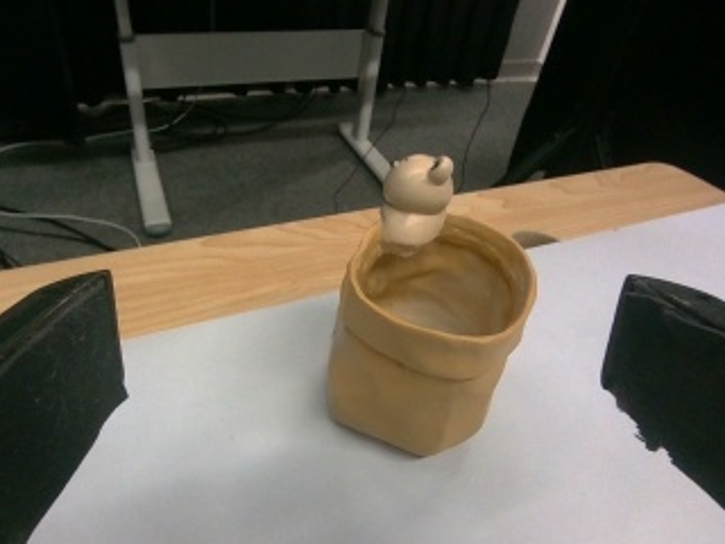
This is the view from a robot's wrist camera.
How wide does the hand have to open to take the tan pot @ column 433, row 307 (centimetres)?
Approximately 6.1 cm.
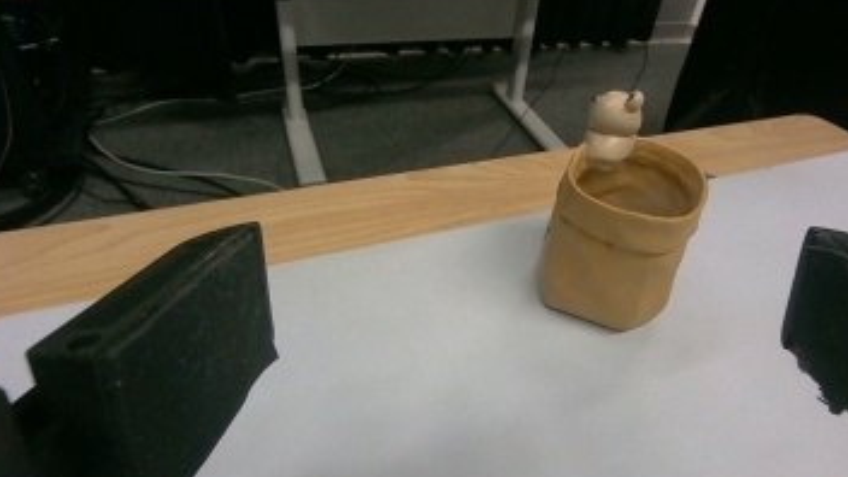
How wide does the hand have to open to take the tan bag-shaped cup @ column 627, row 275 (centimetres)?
Approximately 6.4 cm.
